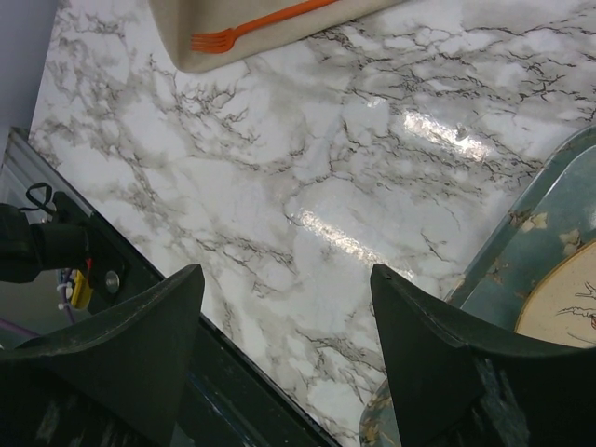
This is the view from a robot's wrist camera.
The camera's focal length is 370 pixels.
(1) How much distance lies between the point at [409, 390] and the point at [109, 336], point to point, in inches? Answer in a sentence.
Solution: distance from the point at [409, 390] to the point at [109, 336] is roughly 3.1 in
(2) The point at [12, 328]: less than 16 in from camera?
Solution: no
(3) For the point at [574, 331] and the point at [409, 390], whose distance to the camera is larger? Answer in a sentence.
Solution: When the point at [574, 331] and the point at [409, 390] are compared by camera distance, the farther is the point at [574, 331].
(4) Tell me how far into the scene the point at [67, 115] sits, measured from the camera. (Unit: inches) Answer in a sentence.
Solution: From the look of it, the point at [67, 115] is 21.1 in from the camera.
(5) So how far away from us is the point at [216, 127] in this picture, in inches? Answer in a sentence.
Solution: In camera coordinates, the point at [216, 127] has a depth of 15.0 in.
